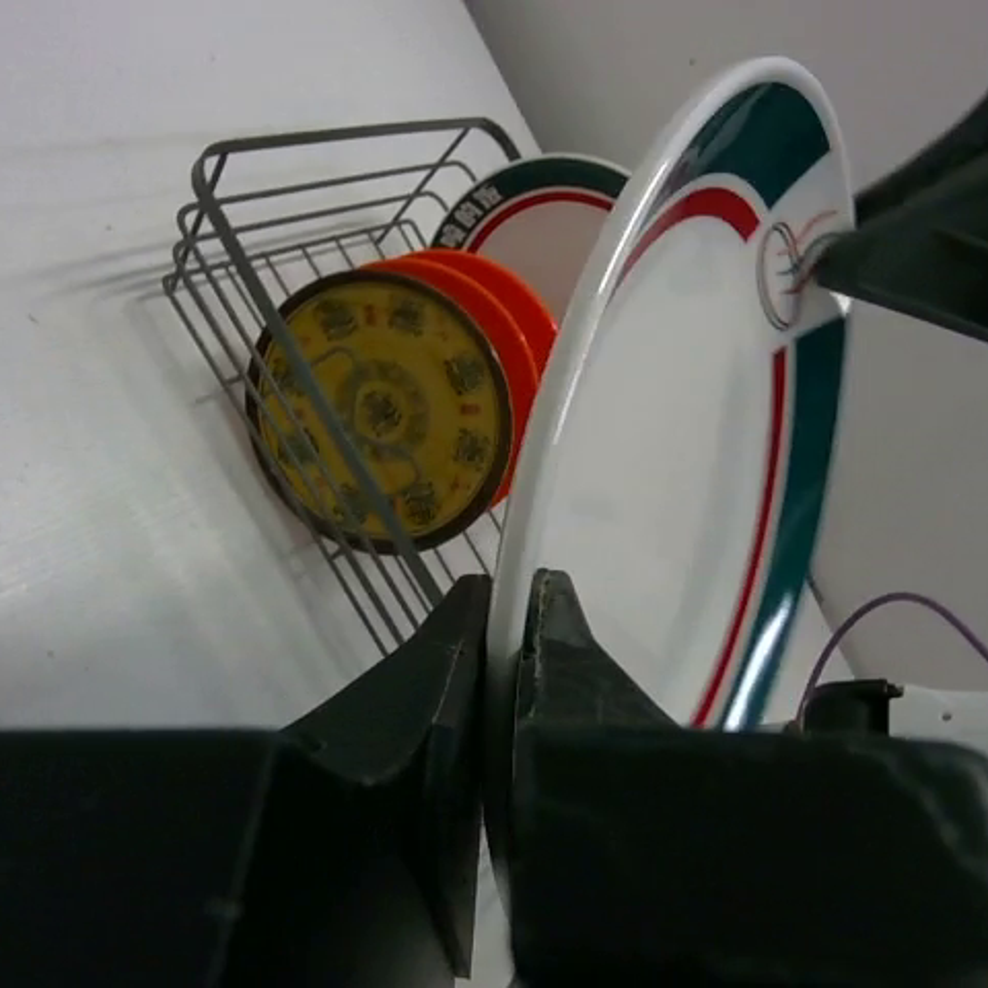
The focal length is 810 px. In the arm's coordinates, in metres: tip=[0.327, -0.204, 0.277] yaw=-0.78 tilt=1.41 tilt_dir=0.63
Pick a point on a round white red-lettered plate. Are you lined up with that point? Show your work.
Round white red-lettered plate: pixel (536, 215)
Where the gripper would land if lowered straight down: (45, 761)
Offset right in the image ≈ 0.160 m
Offset up in the image ≈ 0.326 m
Image right, in the arm's axes = (cos(yaw), sin(yaw)) = (cos(-0.78), sin(-0.78)) = (0.711, -0.703)
Image up, in the arm's axes = (-sin(yaw), cos(yaw)) = (0.703, 0.711)
Move = offset right * image right + offset up * image up = 0.160 * (0.711, -0.703) + 0.326 * (0.703, 0.711) = (0.343, 0.119) m
Goal = tip + move = (0.327, -0.204) + (0.343, 0.119) = (0.670, -0.085) m
Distance to move = sqrt(0.343^2 + 0.119^2) = 0.363 m
Lined up (within 0.02 m)? 0.363 >= 0.02, so no
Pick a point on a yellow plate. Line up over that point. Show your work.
Yellow plate: pixel (408, 371)
Where the gripper would land if lowered straight down: (45, 761)
Offset right in the image ≈ 0.099 m
Offset up in the image ≈ 0.195 m
Image right, in the arm's axes = (cos(yaw), sin(yaw)) = (cos(-0.78), sin(-0.78)) = (0.711, -0.703)
Image up, in the arm's axes = (-sin(yaw), cos(yaw)) = (0.703, 0.711)
Move = offset right * image right + offset up * image up = 0.099 * (0.711, -0.703) + 0.195 * (0.703, 0.711) = (0.207, 0.069) m
Goal = tip + move = (0.327, -0.204) + (0.207, 0.069) = (0.534, -0.135) m
Distance to move = sqrt(0.207^2 + 0.069^2) = 0.218 m
Lined up before the move (within 0.02 m)? 0.218 >= 0.02, so no
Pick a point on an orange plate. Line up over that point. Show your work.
Orange plate: pixel (472, 297)
Where the gripper would land if lowered straight down: (45, 761)
Offset right in the image ≈ 0.108 m
Offset up in the image ≈ 0.225 m
Image right, in the arm's axes = (cos(yaw), sin(yaw)) = (cos(-0.78), sin(-0.78)) = (0.711, -0.703)
Image up, in the arm's axes = (-sin(yaw), cos(yaw)) = (0.703, 0.711)
Move = offset right * image right + offset up * image up = 0.108 * (0.711, -0.703) + 0.225 * (0.703, 0.711) = (0.235, 0.084) m
Goal = tip + move = (0.327, -0.204) + (0.235, 0.084) = (0.562, -0.120) m
Distance to move = sqrt(0.235^2 + 0.084^2) = 0.250 m
Lined up before the move (within 0.02 m)? 0.250 >= 0.02, so no
